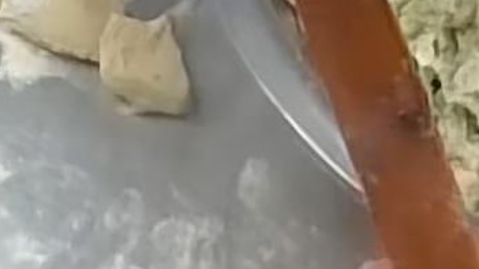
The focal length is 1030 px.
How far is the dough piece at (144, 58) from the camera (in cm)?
48.0
